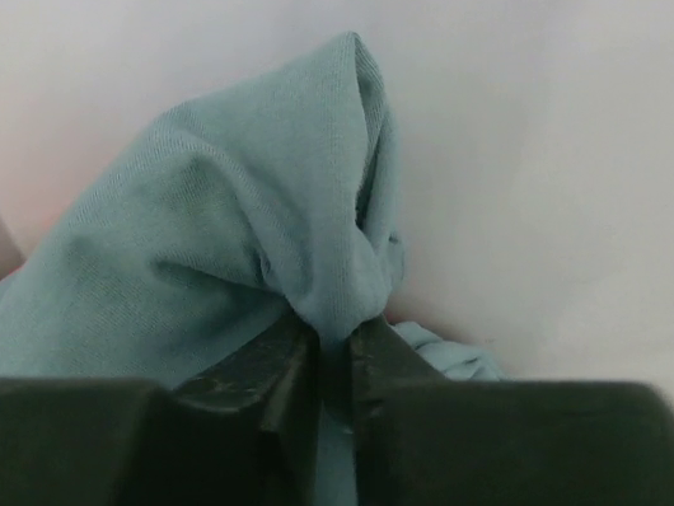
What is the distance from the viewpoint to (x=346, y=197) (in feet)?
0.389

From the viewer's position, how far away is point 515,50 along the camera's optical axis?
117mm

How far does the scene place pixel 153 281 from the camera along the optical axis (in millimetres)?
140

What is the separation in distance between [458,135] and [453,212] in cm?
2.8

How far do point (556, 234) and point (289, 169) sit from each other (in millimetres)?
84

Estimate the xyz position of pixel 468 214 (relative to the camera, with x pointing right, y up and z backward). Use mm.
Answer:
(41, 12, -153)

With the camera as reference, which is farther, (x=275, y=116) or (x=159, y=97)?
(x=159, y=97)

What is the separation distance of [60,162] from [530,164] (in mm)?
167

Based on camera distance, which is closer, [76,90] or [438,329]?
[76,90]

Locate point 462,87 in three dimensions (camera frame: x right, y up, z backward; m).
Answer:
(0.032, 0.043, -0.126)

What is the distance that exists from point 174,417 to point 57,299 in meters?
0.113

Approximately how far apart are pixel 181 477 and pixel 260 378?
36 mm

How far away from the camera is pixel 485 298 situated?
0.587 feet

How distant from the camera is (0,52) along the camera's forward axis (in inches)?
6.09

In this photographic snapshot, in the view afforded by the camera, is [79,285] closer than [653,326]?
Yes

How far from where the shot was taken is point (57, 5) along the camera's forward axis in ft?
0.449

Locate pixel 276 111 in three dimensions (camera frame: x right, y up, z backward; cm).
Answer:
(-1.5, 3.5, -12.3)

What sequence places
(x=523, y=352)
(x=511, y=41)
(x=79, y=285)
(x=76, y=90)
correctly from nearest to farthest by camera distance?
1. (x=511, y=41)
2. (x=79, y=285)
3. (x=76, y=90)
4. (x=523, y=352)

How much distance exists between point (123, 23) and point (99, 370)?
9.6 cm

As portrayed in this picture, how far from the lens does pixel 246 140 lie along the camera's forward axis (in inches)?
5.02

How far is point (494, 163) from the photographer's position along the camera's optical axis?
0.452 ft

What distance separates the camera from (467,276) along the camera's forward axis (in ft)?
0.569

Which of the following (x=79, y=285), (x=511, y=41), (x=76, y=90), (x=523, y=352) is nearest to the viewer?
(x=511, y=41)
